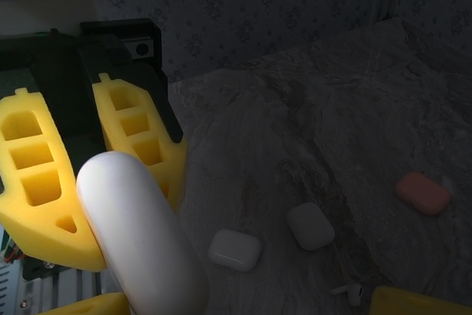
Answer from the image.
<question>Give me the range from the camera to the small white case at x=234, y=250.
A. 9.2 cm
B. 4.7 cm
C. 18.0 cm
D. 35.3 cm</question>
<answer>D. 35.3 cm</answer>
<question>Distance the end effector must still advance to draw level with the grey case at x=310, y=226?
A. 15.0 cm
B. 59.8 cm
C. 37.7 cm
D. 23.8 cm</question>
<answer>D. 23.8 cm</answer>
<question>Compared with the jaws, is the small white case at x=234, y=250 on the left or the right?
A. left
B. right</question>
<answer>A. left</answer>
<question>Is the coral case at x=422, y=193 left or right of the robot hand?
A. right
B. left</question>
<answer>A. right</answer>
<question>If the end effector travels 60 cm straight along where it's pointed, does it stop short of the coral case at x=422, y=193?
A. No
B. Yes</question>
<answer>A. No</answer>
